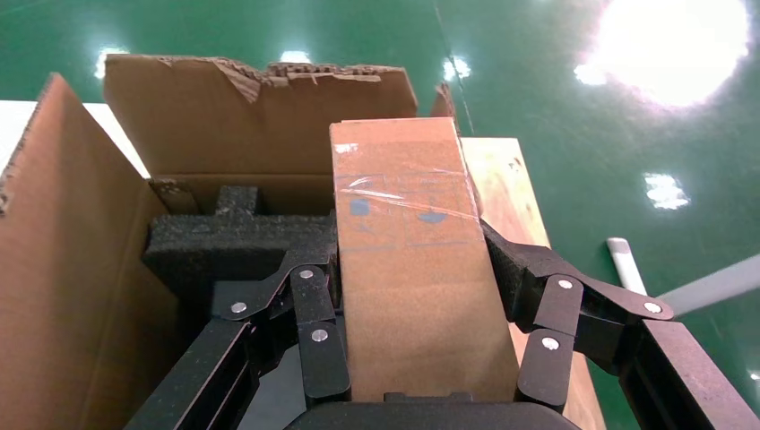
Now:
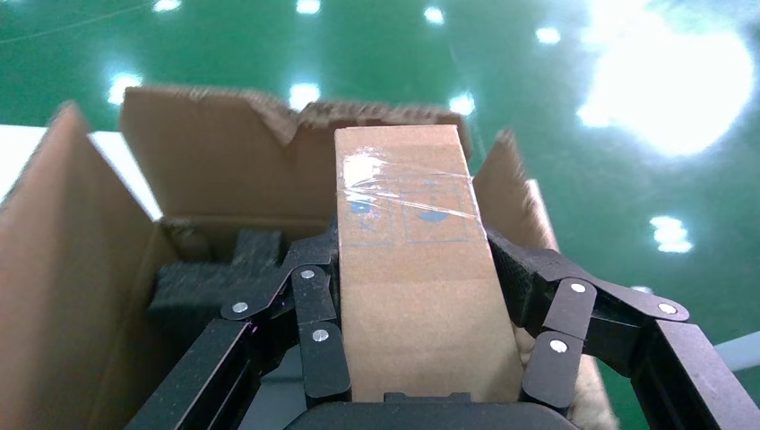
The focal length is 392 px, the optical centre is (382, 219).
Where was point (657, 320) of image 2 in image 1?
on the gripper
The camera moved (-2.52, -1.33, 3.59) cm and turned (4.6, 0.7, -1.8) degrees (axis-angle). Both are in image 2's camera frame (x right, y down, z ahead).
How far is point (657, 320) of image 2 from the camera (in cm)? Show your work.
Match in image 1: it moves with the camera, so can't triangulate
Estimated depth ≈ 9.4 cm
